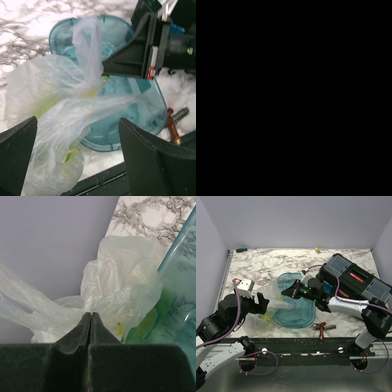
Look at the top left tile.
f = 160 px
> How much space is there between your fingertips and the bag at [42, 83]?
17.6 cm.
